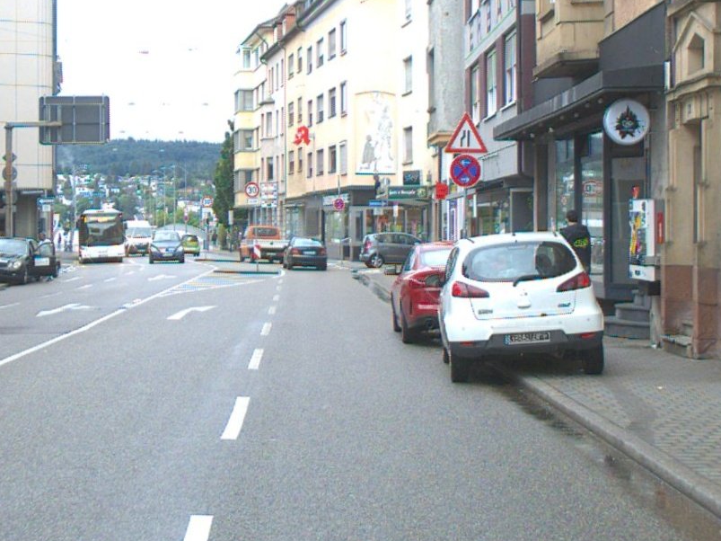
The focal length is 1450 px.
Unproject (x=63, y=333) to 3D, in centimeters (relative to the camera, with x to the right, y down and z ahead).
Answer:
(-469, 97, 2264)

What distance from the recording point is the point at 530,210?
33.7m

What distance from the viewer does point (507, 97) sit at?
108 feet

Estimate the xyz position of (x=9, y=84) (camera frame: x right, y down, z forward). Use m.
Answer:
(-17.47, -8.80, 70.73)

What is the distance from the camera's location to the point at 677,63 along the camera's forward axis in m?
19.3

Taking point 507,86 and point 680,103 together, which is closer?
point 680,103

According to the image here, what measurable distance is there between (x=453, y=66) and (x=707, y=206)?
2743 centimetres

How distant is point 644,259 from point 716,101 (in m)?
2.93

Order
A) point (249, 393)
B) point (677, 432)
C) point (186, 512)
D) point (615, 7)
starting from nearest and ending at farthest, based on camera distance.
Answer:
point (186, 512) < point (677, 432) < point (249, 393) < point (615, 7)

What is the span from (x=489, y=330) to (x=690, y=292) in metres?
4.33

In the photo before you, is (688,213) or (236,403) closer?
(236,403)

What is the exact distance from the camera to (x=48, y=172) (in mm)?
71984

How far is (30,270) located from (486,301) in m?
34.5

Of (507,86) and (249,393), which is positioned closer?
(249,393)

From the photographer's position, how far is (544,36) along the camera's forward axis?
25.3m

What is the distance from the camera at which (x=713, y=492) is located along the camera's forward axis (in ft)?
29.3

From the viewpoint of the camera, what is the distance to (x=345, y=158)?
78.5 metres

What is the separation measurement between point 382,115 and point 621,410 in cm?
6518

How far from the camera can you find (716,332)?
17544 millimetres

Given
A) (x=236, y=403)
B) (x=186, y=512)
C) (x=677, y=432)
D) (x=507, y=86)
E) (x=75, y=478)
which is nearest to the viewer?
(x=186, y=512)

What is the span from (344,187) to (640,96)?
59.4 meters

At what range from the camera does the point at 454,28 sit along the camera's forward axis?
44.4m

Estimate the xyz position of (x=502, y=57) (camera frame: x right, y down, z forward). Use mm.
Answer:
(3191, -4614, 33316)
